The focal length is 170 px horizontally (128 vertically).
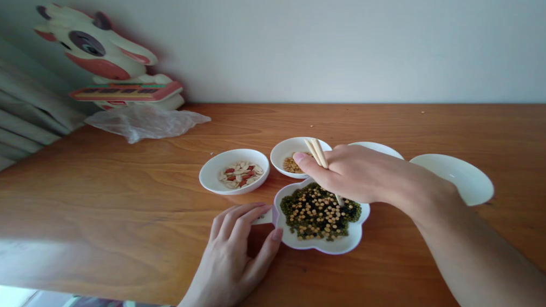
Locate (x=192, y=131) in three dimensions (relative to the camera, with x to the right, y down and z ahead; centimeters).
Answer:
(-22.0, -8.4, 52.7)

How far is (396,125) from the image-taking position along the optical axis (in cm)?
38.9

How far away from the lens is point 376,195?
0.134 m

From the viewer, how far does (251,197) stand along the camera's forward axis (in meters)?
0.325

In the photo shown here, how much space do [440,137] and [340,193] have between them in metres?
0.395

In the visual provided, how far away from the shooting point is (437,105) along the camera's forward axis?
0.426 meters

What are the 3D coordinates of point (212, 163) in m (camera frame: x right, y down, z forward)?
(-0.107, 0.024, 0.336)

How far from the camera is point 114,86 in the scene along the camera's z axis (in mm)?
599

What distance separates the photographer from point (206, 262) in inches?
8.64

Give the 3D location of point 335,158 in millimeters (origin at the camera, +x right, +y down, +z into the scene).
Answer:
(64, 6, 163)

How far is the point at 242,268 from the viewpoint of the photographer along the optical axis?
0.203m

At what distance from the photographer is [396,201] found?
0.406 feet

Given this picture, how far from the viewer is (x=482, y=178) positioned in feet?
0.649

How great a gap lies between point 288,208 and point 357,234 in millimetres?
113

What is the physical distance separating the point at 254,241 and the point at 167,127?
17.72 inches

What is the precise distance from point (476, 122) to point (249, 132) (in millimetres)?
608

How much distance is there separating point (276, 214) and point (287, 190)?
0.061m
